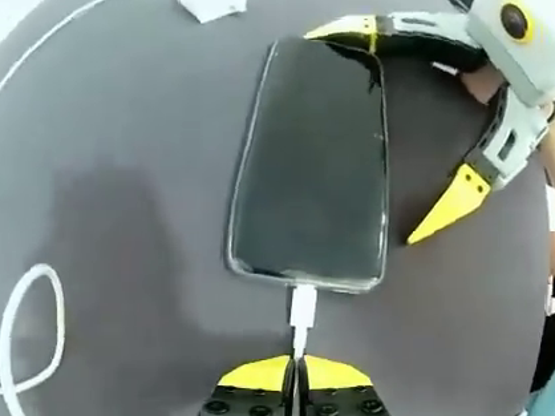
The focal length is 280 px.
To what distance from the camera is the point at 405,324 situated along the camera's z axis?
12.7 cm

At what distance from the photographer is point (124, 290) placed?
121mm

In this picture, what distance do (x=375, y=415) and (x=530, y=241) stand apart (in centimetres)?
20.1

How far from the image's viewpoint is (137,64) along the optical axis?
169 mm

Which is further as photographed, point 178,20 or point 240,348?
point 178,20

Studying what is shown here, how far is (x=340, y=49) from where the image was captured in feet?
0.571

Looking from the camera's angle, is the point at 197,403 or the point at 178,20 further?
the point at 178,20

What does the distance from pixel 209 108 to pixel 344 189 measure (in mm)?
92

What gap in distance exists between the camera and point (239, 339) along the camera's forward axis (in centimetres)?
11.9

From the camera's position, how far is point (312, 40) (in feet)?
0.576

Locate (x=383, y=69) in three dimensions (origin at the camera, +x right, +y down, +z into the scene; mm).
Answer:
(72, -99, 171)

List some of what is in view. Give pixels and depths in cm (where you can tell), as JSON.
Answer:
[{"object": "small white plug", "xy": [303, 306], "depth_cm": 12.4}, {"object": "flat black glass-faced phone", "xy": [310, 165]}, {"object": "dark grey round table", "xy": [126, 231], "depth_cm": 13.1}]

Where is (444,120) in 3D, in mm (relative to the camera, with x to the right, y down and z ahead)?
(124, -69, 178)

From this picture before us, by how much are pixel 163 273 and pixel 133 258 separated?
19mm

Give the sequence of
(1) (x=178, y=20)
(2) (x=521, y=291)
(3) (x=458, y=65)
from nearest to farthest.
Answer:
(2) (x=521, y=291) < (3) (x=458, y=65) < (1) (x=178, y=20)

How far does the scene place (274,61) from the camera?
0.167 m

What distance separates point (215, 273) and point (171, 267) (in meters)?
0.022

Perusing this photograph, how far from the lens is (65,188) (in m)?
0.135
